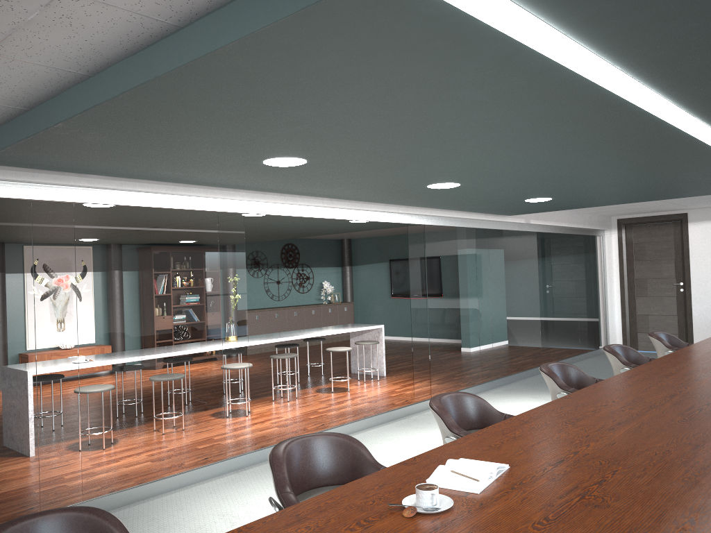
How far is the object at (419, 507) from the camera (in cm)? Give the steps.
Opposite edges: (401, 501), (453, 501)
Real span ≈ 14.7 cm
Apparent span = 453 − 401 = 52 px
Focal length ≈ 620 px
Distance = focal length × real span / apparent span = 620 × 14.7 / 52 = 175.3 cm
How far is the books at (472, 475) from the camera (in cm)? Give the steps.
Opposite edges: (426, 482), (509, 467)
Real span ≈ 27.4 cm
Apparent span = √((509 − 426)² + (482 − 467)²) = 84 px
Distance = focal length × real span / apparent span = 620 × 27.4 / 84 = 202.2 cm
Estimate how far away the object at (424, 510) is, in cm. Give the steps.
Opposite edges: (387, 504), (438, 510)
Real span ≈ 14.3 cm
Apparent span = √((438 − 387)² + (510 − 504)²) = 51 px
Distance = focal length × real span / apparent span = 620 × 14.3 / 51 = 173.8 cm
